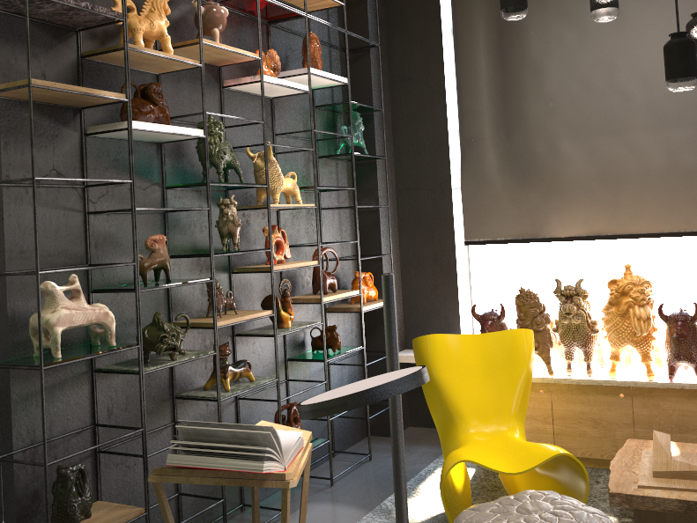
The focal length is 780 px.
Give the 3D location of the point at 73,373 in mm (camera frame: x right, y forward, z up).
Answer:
(-1131, 3265, -459)

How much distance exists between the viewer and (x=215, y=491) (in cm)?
408

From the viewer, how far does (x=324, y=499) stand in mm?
4396

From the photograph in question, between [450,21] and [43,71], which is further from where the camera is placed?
[450,21]

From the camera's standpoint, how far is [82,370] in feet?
10.9

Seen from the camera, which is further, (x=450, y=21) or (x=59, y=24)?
(x=450, y=21)

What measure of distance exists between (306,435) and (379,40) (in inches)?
117

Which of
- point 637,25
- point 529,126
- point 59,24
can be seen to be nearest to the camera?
point 59,24

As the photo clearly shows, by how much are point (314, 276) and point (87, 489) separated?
6.48 ft

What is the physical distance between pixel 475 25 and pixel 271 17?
160 cm

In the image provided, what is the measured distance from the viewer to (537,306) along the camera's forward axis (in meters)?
4.65

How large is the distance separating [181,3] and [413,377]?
131 inches

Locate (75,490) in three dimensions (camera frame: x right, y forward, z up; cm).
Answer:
(-103, 302, -86)

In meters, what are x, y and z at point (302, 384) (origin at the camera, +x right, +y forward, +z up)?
(-0.28, 4.85, -0.75)

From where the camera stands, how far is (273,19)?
4.56 meters

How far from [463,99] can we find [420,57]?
46cm

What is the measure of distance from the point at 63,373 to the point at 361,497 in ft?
6.22

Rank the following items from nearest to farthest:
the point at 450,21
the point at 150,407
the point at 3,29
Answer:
1. the point at 3,29
2. the point at 150,407
3. the point at 450,21

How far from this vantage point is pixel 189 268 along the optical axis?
3.92m

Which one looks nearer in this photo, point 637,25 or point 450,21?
point 637,25

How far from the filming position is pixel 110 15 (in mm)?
3090

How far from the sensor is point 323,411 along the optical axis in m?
1.03

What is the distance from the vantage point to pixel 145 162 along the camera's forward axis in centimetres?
365
